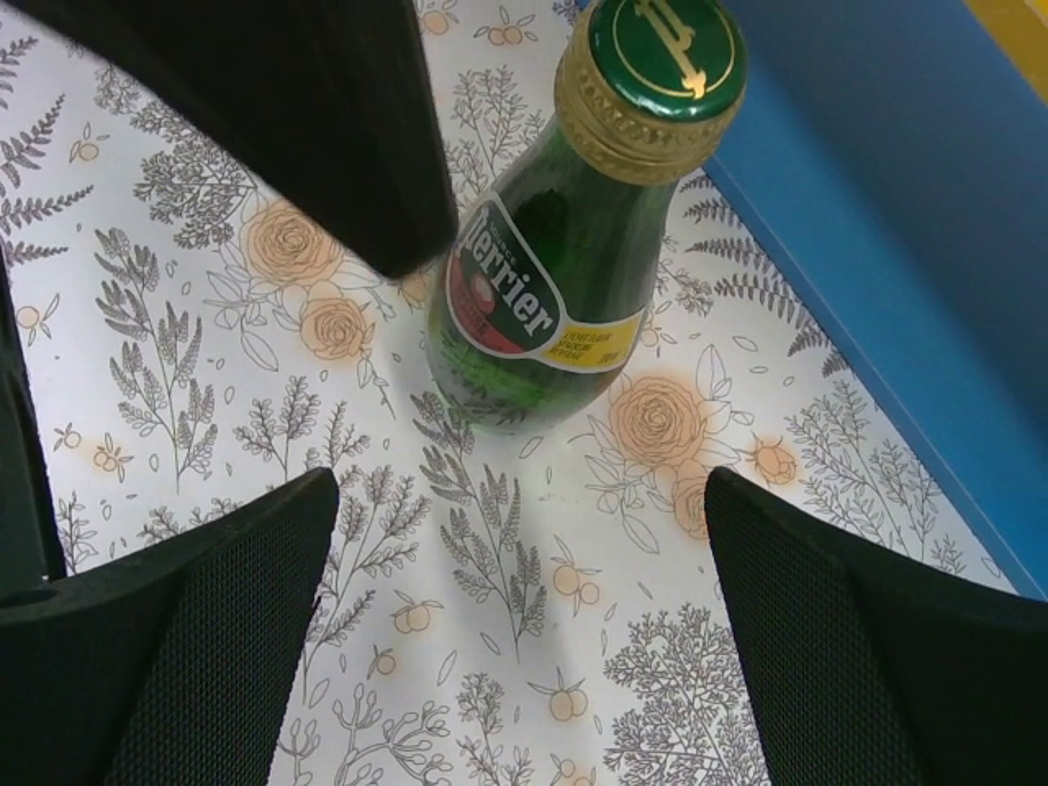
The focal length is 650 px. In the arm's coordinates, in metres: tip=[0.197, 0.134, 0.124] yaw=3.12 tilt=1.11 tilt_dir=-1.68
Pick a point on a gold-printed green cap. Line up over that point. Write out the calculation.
Gold-printed green cap: pixel (649, 90)
Spot straight below the gripper: (473, 513)
Gap right in the image ≈ 0.006 m
Gap up in the image ≈ 0.047 m
Image right, in the arm's axes = (cos(yaw), sin(yaw)) = (cos(3.12), sin(3.12)) = (-1.000, 0.022)
Image up, in the arm's axes = (-sin(yaw), cos(yaw)) = (-0.022, -1.000)
Move = gap right × image right + gap up × image up = 0.006 × (-1.000, 0.022) + 0.047 × (-0.022, -1.000) = (-0.007, -0.047) m
Goal = tip + move = (0.197, 0.134) + (-0.007, -0.047) = (0.190, 0.087) m
Distance to move = √((-0.007)² + (-0.047)²) = 0.048 m
Already lined up (within 0.02 m)? 0.048 ≥ 0.02, so no
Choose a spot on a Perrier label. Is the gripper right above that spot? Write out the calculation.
Perrier label: pixel (541, 302)
Spot straight below the gripper: (473, 513)
Gap right in the image ≈ 0.003 m
Gap up in the image ≈ 0.040 m
Image right, in the arm's axes = (cos(yaw), sin(yaw)) = (cos(3.12), sin(3.12)) = (-1.000, 0.022)
Image up, in the arm's axes = (-sin(yaw), cos(yaw)) = (-0.022, -1.000)
Move = gap right × image right + gap up × image up = 0.003 × (-1.000, 0.022) + 0.040 × (-0.022, -1.000) = (-0.004, -0.040) m
Goal = tip + move = (0.197, 0.134) + (-0.004, -0.040) = (0.193, 0.094) m
Distance to move = √((-0.004)² + (-0.040)²) = 0.040 m
Lined up (within 0.02 m)? 0.040 ≥ 0.02, so no
